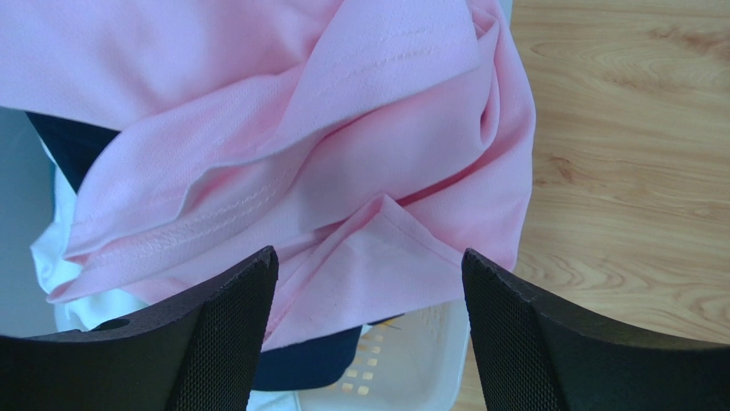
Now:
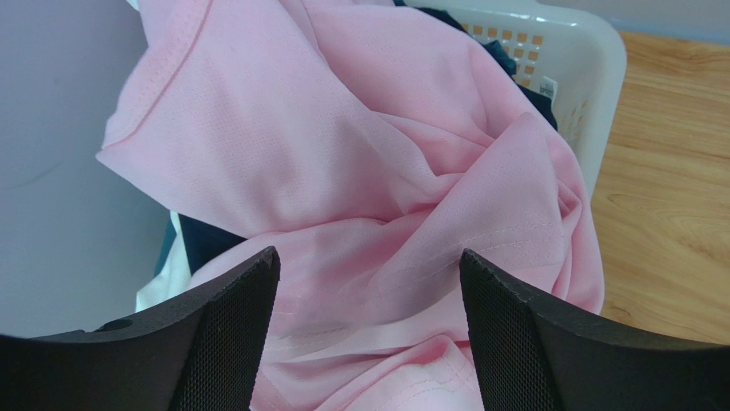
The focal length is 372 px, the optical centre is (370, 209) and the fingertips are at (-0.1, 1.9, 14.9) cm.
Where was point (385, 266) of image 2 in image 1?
[289, 107]
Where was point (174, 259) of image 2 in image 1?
[60, 195]
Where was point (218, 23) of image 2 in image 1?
out of view
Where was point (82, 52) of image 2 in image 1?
out of view
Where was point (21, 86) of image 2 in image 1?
out of view
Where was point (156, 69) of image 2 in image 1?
out of view
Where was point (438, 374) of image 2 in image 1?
[382, 236]
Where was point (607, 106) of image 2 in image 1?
out of view
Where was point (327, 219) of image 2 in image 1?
[216, 85]
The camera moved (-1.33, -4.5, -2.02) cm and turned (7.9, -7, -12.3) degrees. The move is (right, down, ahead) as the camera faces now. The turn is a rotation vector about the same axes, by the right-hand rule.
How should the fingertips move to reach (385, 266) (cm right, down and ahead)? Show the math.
Match in image 1: (289, 107)
Lens distortion: small
With the camera's turn undone = (289, 107) rotated by (-7.9, 7, 12.3) degrees = (354, 152)
Parallax in y = 152 - 266 = -114 px
Pixels from centre = 152 - 209 = -57 px
Depth = (focal length * move down - pixels from centre * move ahead) / parallax = (372 * (-4.5) - (-57) * (-2.02)) / (-114) = (-1674 - 115.14) / (-114) = -1789.14 / (-114) = 15.7 cm
Right of the camera = (x - centre x) * depth / focal length = (385 - 370) * 15.7 / 372 = 0.6 cm
Down from the camera = (y - centre y) * depth / focal length = (266 - 209) * 15.7 / 372 = 2.4 cm
Offset = (right, down, depth) - fingertips = (0.6, 2.4, 15.7) - (-0.1, 1.9, 14.9) = (0.7, 0.5, 0.8) cm
Would the fingertips close on that exact spot? yes
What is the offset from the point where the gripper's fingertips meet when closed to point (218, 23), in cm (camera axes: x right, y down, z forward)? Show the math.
Match in image 1: out of view, so can't triangulate
Depth ~ 14.1 cm
Right of the camera = (x - centre x) * depth / focal length = (218 - 370) * 14.1 / 372 = -5.8 cm
Down from the camera = (y - centre y) * depth / focal length = (23 - 209) * 14.1 / 372 = -7.0 cm
Offset = (right, down, depth) - fingertips = (-5.8, -7.0, 14.1) - (-0.1, 1.9, 14.9) = (-5.7, -8.9, -0.8) cm
Would the fingertips close on that exact spot? no
